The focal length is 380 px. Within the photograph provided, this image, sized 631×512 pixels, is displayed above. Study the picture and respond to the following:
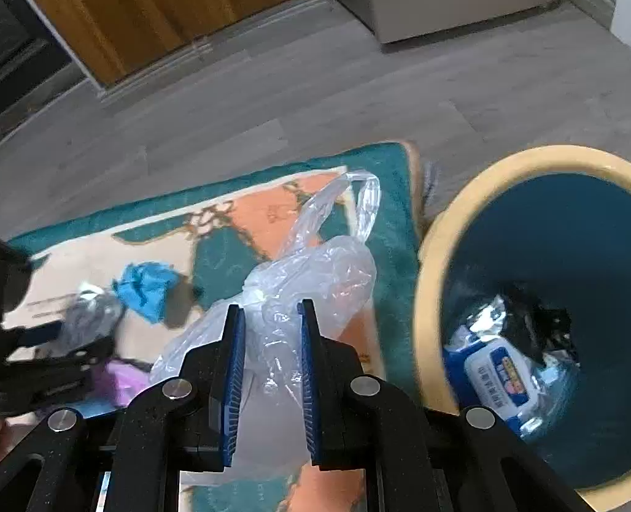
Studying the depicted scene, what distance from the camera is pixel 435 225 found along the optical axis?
24.6 cm

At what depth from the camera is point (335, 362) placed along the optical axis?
0.10 m

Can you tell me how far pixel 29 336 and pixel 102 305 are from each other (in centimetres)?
8.2

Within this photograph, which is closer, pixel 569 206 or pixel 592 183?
pixel 592 183

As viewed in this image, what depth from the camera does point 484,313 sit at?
1.310 ft

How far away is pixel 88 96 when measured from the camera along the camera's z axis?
0.96 meters

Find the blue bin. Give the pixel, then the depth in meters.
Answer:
(580, 333), 0.343 meters

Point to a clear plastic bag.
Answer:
(309,284)

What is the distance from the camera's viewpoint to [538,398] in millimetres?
348

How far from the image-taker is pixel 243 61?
812mm

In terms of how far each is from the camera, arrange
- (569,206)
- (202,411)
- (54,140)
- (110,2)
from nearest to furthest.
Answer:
1. (202,411)
2. (569,206)
3. (110,2)
4. (54,140)

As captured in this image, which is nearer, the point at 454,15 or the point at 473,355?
the point at 473,355

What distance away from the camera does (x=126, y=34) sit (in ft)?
2.26

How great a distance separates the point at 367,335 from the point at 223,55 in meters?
0.84

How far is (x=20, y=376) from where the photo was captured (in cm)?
18.7

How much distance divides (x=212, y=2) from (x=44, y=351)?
793 millimetres

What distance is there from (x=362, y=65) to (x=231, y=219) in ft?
1.84

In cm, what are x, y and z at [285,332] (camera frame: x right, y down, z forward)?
(-1.1, 2.8, 13.8)

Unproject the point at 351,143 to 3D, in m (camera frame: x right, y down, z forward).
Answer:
(0.064, -0.193, 0.632)
